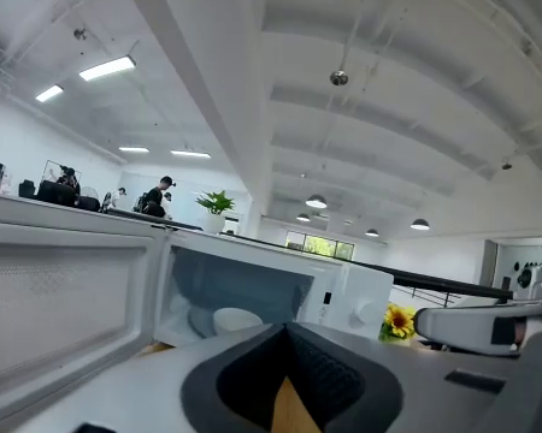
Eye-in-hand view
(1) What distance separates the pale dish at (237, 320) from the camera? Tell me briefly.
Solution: 34.1 centimetres from the camera.
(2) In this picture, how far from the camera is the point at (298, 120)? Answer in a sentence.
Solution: That's 354.4 centimetres.
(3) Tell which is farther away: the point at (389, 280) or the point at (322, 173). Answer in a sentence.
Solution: I think the point at (322, 173).
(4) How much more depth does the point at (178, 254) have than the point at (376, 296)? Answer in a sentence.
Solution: That's about 8.6 centimetres.
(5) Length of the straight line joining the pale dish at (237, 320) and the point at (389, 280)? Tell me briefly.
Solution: Best guess: 31.1 centimetres.
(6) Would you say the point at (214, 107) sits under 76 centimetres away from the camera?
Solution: no
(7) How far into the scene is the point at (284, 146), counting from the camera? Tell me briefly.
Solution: Roughly 429.9 centimetres.
